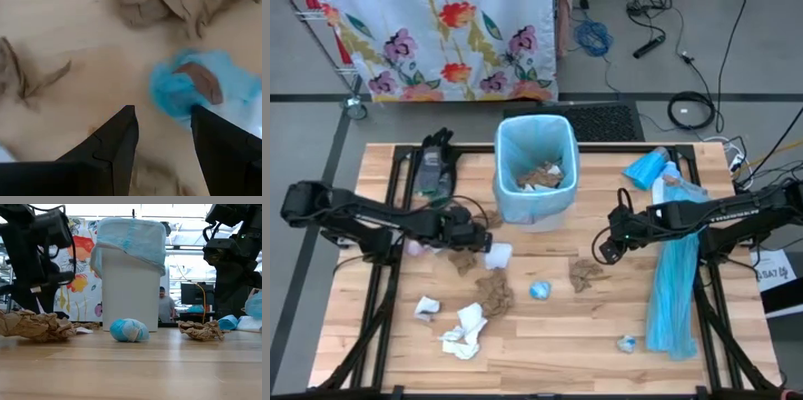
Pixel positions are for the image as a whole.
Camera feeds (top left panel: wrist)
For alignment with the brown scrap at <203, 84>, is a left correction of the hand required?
nope
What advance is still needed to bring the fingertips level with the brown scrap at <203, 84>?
Approximately 1.0 cm.
